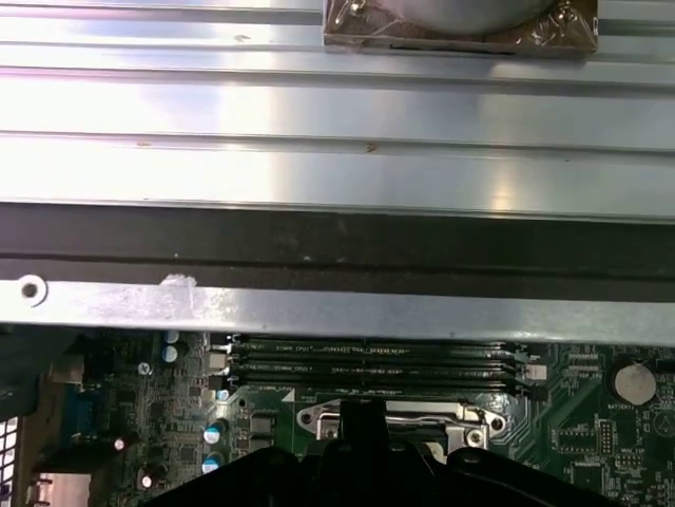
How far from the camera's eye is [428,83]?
0.808 feet

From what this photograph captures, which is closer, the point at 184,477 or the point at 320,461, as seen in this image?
the point at 320,461

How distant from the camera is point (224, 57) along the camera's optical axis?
24.8cm

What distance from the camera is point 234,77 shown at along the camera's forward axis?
248mm

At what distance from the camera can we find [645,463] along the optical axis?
8.02 inches

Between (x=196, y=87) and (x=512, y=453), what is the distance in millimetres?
264

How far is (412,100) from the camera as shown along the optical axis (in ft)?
0.809

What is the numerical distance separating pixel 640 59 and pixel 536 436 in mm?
225

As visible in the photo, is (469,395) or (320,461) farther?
(469,395)

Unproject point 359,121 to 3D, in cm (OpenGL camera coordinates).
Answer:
(1.4, 8.0, -24.7)

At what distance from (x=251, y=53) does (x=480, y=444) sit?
24.7 centimetres

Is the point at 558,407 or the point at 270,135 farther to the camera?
the point at 270,135

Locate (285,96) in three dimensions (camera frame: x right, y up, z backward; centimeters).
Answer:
(-2.9, 9.6, -24.7)

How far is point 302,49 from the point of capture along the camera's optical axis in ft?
0.810

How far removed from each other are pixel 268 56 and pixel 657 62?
0.755 ft

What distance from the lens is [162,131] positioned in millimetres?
246

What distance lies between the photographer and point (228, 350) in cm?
19.7
